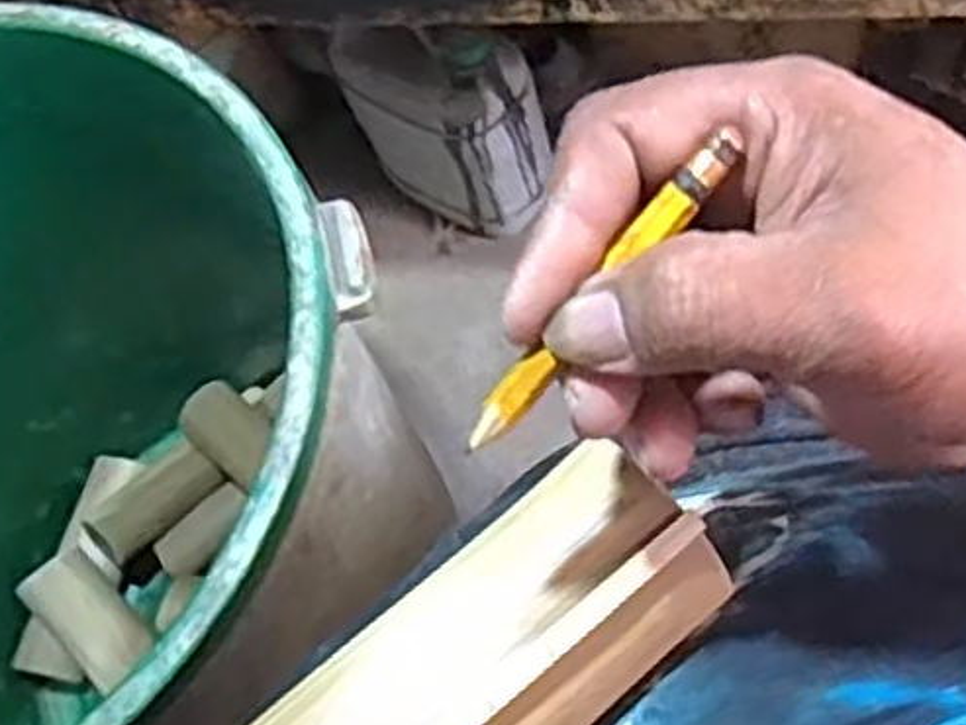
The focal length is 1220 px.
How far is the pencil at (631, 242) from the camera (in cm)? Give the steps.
Opposite edges: (733, 138), (468, 446)
Actual span parallel to the image plane ~ 8.0 cm
Apparent span = sqrt((733 - 468)**2 + (446 - 138)**2) = 406 px
Distance = focal length * actual span / apparent span = 1220 * 8.0 / 406 = 24.0 cm
